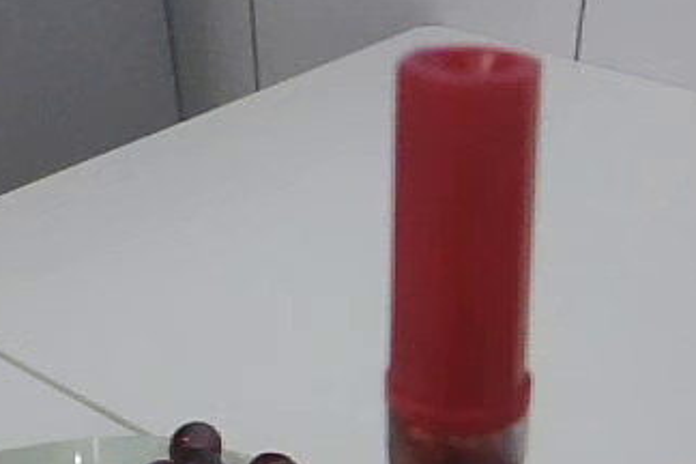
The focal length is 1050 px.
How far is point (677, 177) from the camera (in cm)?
77.6
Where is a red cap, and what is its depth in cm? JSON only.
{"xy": [465, 99], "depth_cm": 8.5}
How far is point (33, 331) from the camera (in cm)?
58.8
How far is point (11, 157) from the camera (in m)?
1.118
